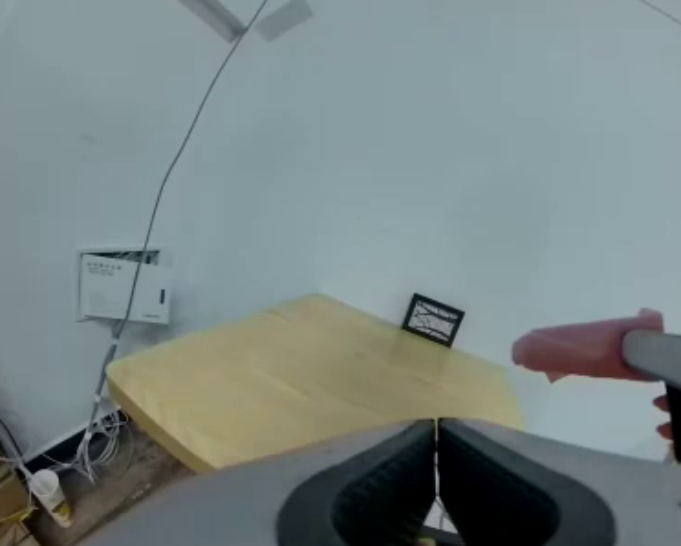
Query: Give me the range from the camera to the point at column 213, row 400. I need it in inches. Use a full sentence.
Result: The depth of the point at column 213, row 400 is 13.2 inches.
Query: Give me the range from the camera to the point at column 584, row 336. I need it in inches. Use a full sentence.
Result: The depth of the point at column 584, row 336 is 5.2 inches.
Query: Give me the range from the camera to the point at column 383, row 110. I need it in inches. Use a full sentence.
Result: The depth of the point at column 383, row 110 is 28.7 inches.
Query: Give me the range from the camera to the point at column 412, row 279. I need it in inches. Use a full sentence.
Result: The depth of the point at column 412, row 279 is 28.9 inches.
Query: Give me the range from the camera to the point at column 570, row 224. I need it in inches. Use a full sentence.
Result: The depth of the point at column 570, row 224 is 21.6 inches.
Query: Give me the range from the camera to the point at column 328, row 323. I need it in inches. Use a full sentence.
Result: The depth of the point at column 328, row 323 is 25.9 inches.
